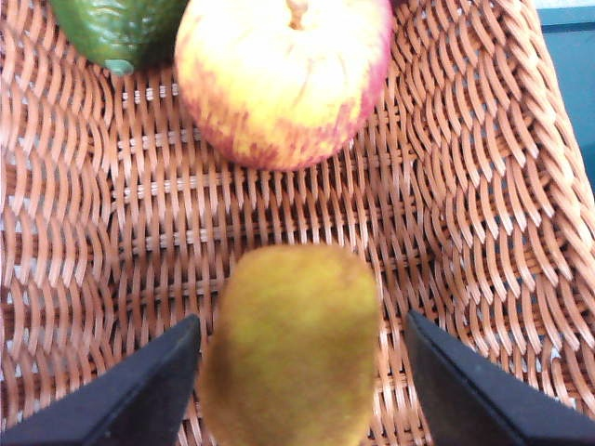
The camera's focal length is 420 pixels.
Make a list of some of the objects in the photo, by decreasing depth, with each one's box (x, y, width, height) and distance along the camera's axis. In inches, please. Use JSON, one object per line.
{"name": "brown wicker basket", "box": [0, 0, 595, 445], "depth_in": 6.4}
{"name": "green avocado", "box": [50, 0, 138, 75], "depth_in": 6.0}
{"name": "red and yellow apple", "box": [175, 0, 218, 170], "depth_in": 4.8}
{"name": "yellow-green fruit", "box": [199, 245, 180, 201], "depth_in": 4.6}

